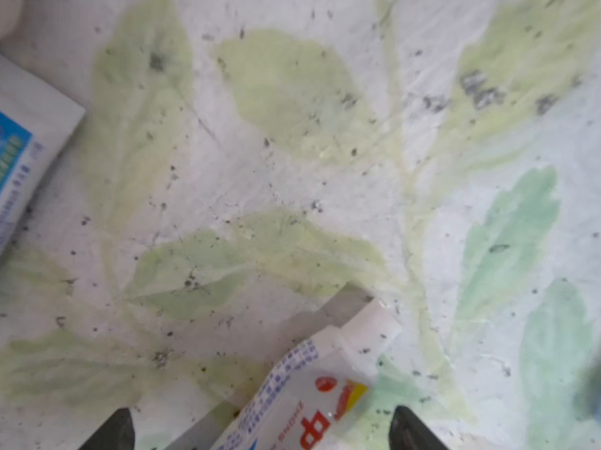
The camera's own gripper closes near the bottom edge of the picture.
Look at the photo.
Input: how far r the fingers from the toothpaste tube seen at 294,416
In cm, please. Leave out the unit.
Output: 0.9
